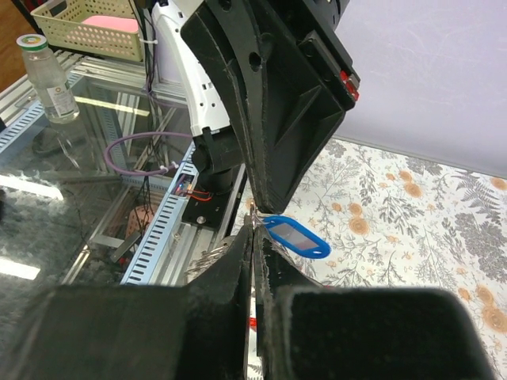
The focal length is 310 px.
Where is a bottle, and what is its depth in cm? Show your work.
Location: (46, 74)
Edges: (32, 85), (63, 70)
Span in pixels = sqrt((63 - 32)^2 + (85 - 70)^2) = 34 px
Physical span: about 6.4 cm
Distance = focal length * physical span / span in pixels = 310 * 6.4 / 34 = 58.4 cm
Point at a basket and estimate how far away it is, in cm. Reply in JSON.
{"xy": [59, 17], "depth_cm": 86.6}
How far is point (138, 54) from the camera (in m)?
0.827
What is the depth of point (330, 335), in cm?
3.1
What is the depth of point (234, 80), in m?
0.176
